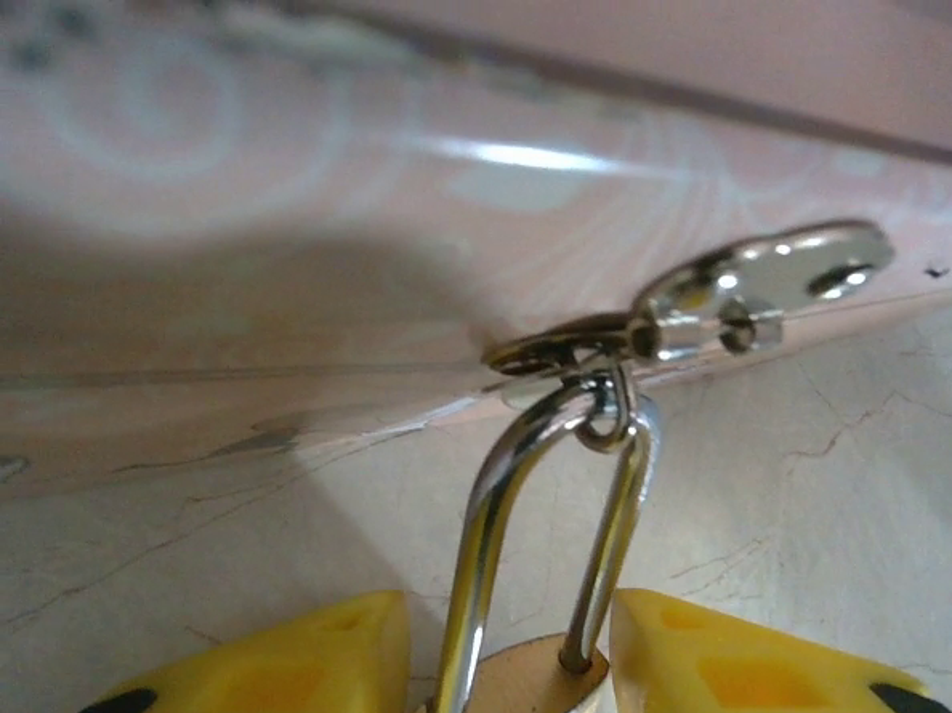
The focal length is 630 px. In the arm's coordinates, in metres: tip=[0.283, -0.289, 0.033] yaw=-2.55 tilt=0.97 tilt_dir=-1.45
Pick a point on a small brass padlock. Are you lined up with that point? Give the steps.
Small brass padlock: at (513, 705)
Going straight down, the gripper lands at: (458, 625)
Offset right in the picture: about 0.003 m
Offset up in the picture: about -0.012 m
Picture right, in the arm's axes = (cos(yaw), sin(yaw)) = (cos(-2.55), sin(-2.55)) = (-0.830, -0.558)
Picture up, in the arm's axes = (-sin(yaw), cos(yaw)) = (0.558, -0.830)
Move = offset right * picture right + offset up * picture up = 0.003 * (-0.830, -0.558) + (-0.012) * (0.558, -0.830) = (-0.009, 0.008) m
Goal = tip + move = (0.283, -0.289) + (-0.009, 0.008) = (0.274, -0.281) m
Distance to move = sqrt((-0.009)^2 + 0.008^2) = 0.012 m
Lined up (within 0.02 m)? 0.012 < 0.02, so yes
